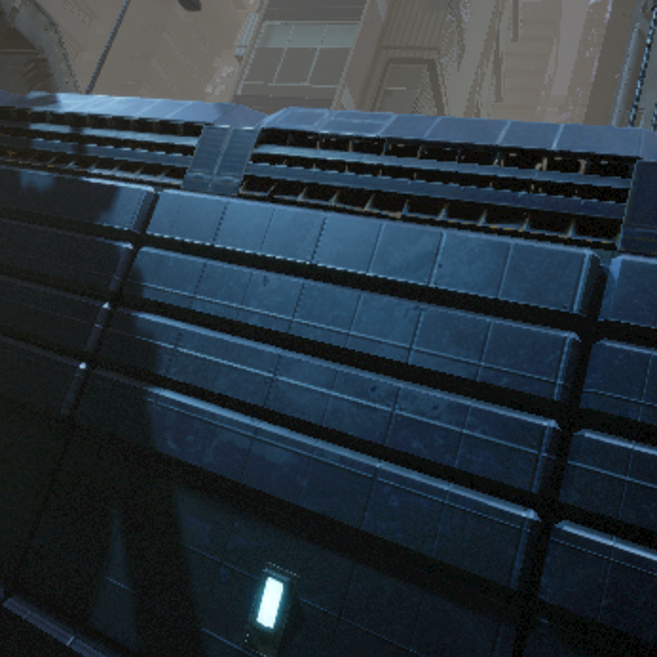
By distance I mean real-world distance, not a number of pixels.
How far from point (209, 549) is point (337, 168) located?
17.9 ft

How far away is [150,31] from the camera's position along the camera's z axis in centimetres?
5355

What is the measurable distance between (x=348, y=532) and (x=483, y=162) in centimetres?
493

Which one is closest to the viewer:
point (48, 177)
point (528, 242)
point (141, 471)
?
point (528, 242)

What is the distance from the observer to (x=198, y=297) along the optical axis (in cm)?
805

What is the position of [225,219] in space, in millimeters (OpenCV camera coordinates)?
(-1469, -1534, 8277)

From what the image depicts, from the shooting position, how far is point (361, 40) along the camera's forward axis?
97.4 ft

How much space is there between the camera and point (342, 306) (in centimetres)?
744

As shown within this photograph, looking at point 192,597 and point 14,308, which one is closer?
point 192,597

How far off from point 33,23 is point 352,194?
1533cm

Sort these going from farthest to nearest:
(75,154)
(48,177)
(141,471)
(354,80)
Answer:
(354,80) → (75,154) → (48,177) → (141,471)

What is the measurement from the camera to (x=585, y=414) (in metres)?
6.49

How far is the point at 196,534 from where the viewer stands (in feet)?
24.2

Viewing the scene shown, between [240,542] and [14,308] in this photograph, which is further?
[14,308]

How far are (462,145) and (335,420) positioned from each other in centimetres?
402

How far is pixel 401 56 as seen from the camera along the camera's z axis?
31813mm

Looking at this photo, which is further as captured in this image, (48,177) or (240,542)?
(48,177)

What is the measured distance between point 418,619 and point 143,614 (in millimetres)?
3270

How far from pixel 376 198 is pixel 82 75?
185 feet

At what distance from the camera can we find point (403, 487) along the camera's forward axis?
668 centimetres

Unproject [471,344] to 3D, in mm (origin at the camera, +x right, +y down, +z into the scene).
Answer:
(1523, 156, 6905)

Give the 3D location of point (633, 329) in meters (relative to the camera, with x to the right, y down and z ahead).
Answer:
(3.02, -0.01, 6.56)

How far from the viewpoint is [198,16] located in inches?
2232
